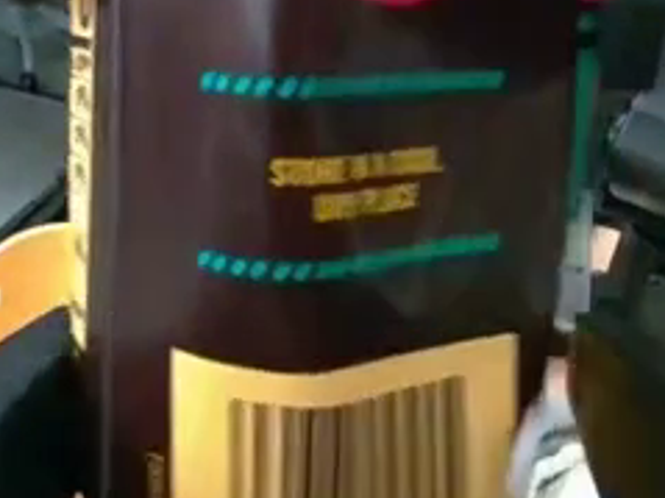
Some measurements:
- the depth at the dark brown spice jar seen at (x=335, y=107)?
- about 0.070 m
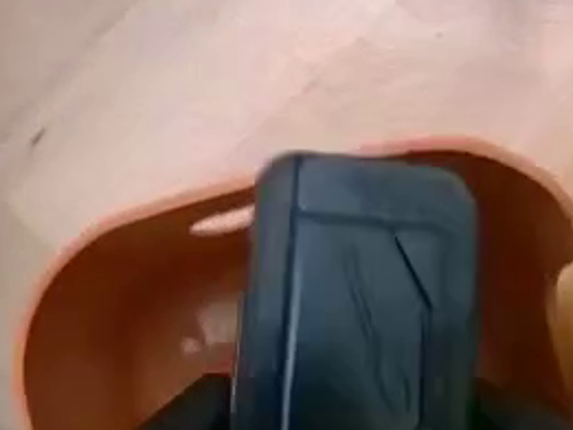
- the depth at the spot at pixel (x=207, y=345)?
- about 0.176 m
